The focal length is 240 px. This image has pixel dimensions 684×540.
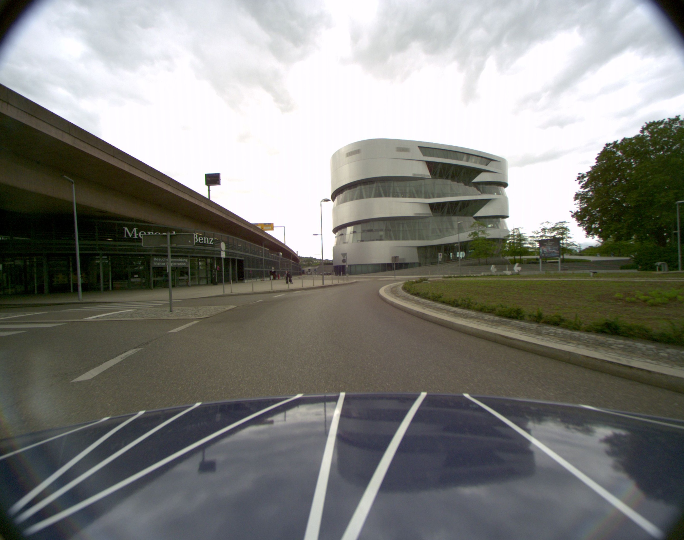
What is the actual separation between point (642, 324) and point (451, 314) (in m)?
3.66

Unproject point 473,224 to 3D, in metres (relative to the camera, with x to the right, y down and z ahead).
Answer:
(36.98, -13.75, 68.10)

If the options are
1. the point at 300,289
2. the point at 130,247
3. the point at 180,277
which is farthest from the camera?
the point at 180,277

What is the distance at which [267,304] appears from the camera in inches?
505

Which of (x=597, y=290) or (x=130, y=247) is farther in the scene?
(x=130, y=247)

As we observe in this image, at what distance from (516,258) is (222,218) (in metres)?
76.1

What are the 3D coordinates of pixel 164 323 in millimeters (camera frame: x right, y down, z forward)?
(-6321, 1777, 8484)

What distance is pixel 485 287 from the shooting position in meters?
12.7

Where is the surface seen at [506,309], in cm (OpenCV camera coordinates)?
(490, 111, 723)

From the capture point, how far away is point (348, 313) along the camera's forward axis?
30.1ft

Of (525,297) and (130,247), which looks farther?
(130,247)

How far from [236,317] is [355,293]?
791 centimetres

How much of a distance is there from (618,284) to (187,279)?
40.2m

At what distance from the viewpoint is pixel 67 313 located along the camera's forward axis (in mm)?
11533

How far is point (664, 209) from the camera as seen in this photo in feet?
116

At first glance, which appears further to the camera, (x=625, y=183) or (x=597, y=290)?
(x=625, y=183)

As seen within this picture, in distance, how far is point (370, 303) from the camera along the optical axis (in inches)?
424

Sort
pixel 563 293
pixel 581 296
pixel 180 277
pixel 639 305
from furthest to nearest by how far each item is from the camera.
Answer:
pixel 180 277
pixel 563 293
pixel 581 296
pixel 639 305

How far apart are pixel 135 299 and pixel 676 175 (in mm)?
66774

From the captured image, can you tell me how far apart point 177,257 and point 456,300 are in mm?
31536

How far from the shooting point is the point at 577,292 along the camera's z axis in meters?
8.85

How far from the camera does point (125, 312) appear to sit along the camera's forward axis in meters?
11.3

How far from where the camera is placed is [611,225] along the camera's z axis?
38544 mm
